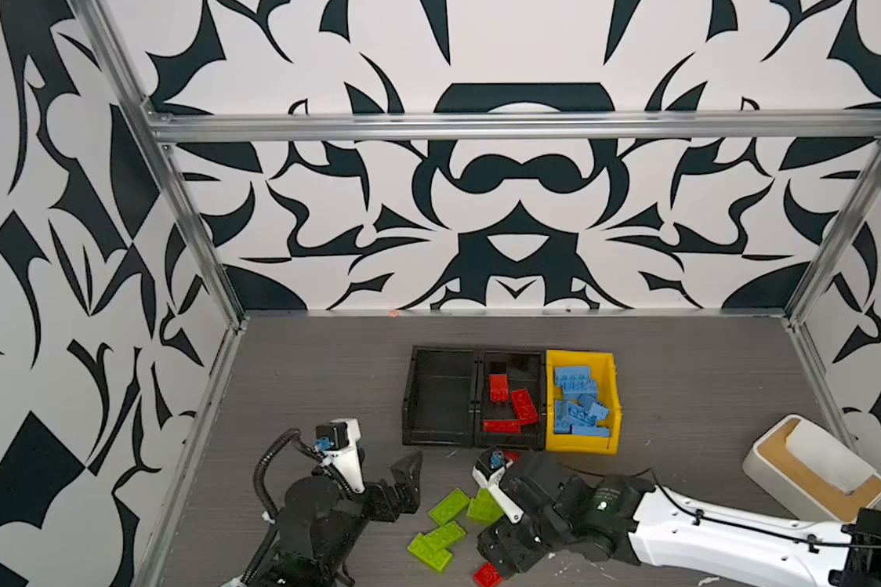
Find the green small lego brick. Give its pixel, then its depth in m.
(452, 504), 0.959 m
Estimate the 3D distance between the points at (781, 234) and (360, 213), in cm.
80.6
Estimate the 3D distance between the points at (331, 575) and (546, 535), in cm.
24.4
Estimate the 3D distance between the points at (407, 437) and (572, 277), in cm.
49.4
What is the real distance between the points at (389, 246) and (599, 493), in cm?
72.3
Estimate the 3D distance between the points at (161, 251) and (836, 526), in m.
1.08
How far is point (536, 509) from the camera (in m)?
0.65
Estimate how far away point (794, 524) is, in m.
0.50
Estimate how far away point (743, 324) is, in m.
1.26
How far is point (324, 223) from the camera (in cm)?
111.9
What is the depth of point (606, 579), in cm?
89.8
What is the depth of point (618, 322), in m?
1.27
